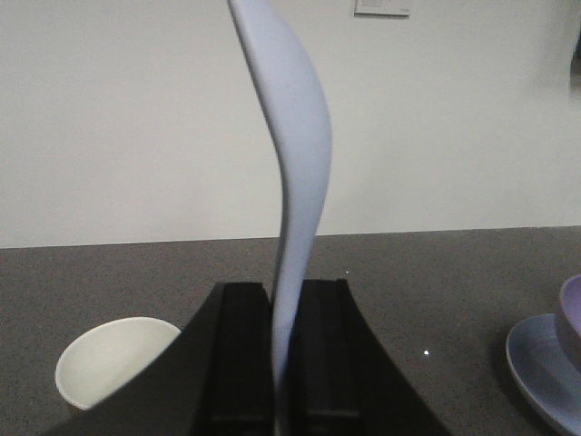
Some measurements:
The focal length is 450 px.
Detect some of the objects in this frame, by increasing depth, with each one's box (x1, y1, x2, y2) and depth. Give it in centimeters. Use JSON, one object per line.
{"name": "white bowl", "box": [54, 317, 180, 411], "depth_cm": 34.3}
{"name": "purple bowl", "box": [555, 274, 581, 372], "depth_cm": 39.3}
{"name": "blue plate", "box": [506, 313, 581, 436], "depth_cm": 48.4}

